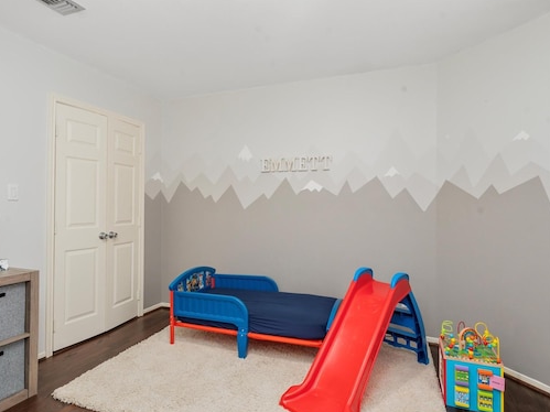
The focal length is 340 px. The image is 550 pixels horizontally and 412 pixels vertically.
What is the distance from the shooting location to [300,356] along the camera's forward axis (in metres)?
2.80

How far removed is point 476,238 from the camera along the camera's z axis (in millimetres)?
2755

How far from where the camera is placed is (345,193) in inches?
134

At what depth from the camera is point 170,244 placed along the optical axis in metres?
4.18

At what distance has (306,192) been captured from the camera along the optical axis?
3553 mm

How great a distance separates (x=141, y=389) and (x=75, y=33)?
2.66 m

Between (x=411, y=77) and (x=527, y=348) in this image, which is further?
(x=411, y=77)

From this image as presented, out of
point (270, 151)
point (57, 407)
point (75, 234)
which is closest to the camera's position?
point (57, 407)

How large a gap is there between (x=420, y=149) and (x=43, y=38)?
3312 millimetres

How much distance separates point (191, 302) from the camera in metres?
2.92

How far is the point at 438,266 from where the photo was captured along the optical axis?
3095mm

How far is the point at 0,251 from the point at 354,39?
124 inches

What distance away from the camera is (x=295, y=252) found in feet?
11.8

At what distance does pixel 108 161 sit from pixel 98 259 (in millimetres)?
981

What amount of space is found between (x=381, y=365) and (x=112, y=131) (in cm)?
330

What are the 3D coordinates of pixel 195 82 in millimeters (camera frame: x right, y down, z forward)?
(-847, -1324, 3628)

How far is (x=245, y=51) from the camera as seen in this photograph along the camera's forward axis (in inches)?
114

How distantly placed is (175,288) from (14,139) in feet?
5.72

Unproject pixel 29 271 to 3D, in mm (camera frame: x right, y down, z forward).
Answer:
(-1622, 434, 2225)

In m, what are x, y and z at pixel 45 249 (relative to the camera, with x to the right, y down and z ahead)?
(-1.91, 0.36, 2.82)

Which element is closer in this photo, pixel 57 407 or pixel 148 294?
pixel 57 407

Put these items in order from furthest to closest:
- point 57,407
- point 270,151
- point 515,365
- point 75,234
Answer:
point 270,151 → point 75,234 → point 515,365 → point 57,407
